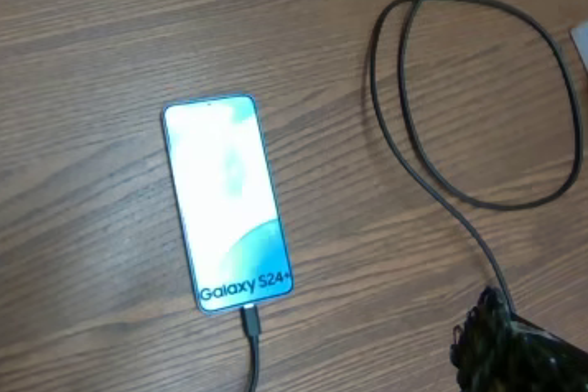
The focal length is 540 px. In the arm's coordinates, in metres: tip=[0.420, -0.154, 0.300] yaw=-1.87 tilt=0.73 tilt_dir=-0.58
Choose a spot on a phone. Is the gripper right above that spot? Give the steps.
Phone: pixel (213, 137)
Spot straight below the gripper: (113, 283)
Offset right in the picture ~ 0.069 m
Offset up in the picture ~ 0.110 m
Picture right, in the arm's axes = (cos(yaw), sin(yaw)) = (cos(-1.87), sin(-1.87)) = (-0.295, -0.956)
Picture up, in the arm's axes = (-sin(yaw), cos(yaw)) = (0.956, -0.295)
Move = offset right * picture right + offset up * picture up = 0.069 * (-0.295, -0.956) + 0.110 * (0.956, -0.295) = (0.085, -0.098) m
Goal = tip + move = (0.420, -0.154) + (0.085, -0.098) = (0.505, -0.252) m
Length of the move = sqrt(0.085**2 + (-0.098)**2) = 0.130 m
Lined up (within 0.02 m)? 0.130 >= 0.02, so no
